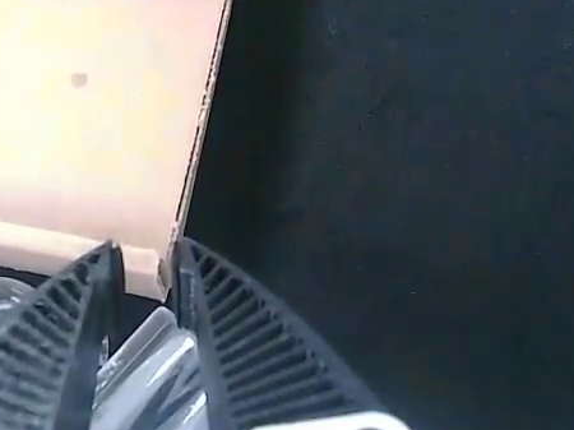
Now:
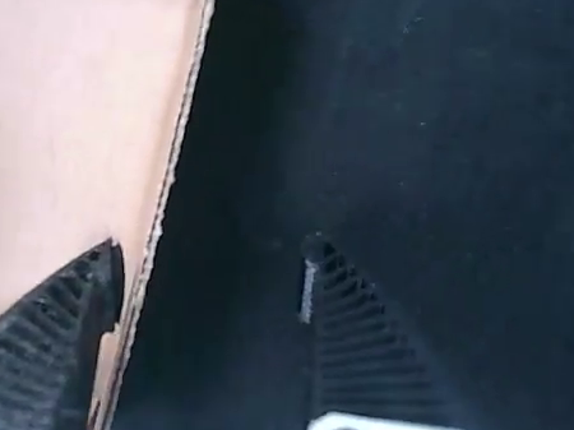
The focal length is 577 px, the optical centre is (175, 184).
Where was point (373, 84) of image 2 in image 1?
[316, 76]
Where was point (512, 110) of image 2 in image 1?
[426, 81]
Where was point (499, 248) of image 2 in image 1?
[440, 181]
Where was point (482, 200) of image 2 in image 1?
[418, 148]
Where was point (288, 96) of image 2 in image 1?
[254, 91]
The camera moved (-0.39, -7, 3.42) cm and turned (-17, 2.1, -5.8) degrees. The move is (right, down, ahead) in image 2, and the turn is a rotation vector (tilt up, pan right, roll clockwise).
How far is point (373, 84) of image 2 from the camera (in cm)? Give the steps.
Same point in image 1: (316, 76)
Lens distortion: small
Without the rotation = (316, 76) rotated by (17, -2.1, 5.8) degrees = (327, -99)
Disparity in y = -99 - 84 = -183 px
Pixels from centre = -99 - 184 = -283 px
Depth = (focal length * move down - pixels from centre * move ahead) / disparity = (577 * (-7) - (-283) * 3.42) / (-183) = (-4039 - (-967.86)) / (-183) = -3071.14 / (-183) = 16.8 cm
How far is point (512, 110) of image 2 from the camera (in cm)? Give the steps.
Same point in image 1: (426, 81)
Lens distortion: small
Without the rotation = (426, 81) rotated by (17, -2.1, 5.8) degrees = (443, -79)
Disparity in y = -79 - 110 = -189 px
Pixels from centre = -79 - 184 = -263 px
Depth = (focal length * move down - pixels from centre * move ahead) / disparity = (577 * (-7) - (-263) * 3.42) / (-189) = (-4039 - (-899.46)) / (-189) = -3139.54 / (-189) = 16.6 cm
